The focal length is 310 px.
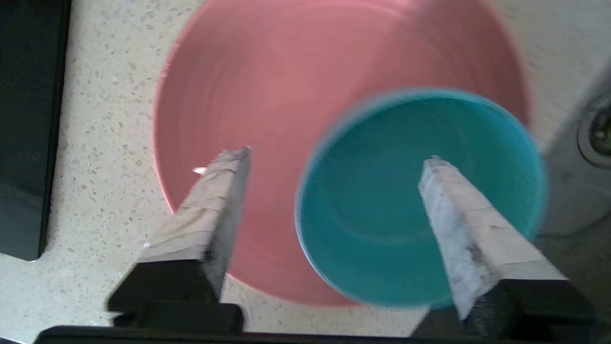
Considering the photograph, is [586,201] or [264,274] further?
[586,201]

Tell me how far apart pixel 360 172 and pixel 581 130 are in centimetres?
40.1

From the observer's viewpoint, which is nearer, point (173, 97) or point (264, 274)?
point (173, 97)

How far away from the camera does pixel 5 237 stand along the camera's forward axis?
8.60 inches

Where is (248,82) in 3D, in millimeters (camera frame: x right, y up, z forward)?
(-32, 52, 169)

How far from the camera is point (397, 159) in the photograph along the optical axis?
0.188 m

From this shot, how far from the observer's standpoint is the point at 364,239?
197 millimetres

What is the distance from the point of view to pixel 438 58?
0.174 metres

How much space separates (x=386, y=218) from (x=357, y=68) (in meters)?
0.095

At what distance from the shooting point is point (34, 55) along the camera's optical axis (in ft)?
0.561

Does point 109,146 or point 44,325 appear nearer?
point 109,146

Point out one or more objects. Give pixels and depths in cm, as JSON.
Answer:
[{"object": "small teal bowl", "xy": [382, 210], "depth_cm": 19.7}, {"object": "wide pink plate", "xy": [267, 95], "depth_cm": 17.5}]

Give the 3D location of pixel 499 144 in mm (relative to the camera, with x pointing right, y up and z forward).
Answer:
(99, 17, 157)

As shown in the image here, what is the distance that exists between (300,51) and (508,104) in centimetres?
11.8

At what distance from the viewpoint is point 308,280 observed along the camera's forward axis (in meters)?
0.211

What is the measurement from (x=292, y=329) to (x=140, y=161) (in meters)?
0.173

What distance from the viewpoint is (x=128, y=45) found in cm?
17.2

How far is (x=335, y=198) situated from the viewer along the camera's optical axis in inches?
7.65
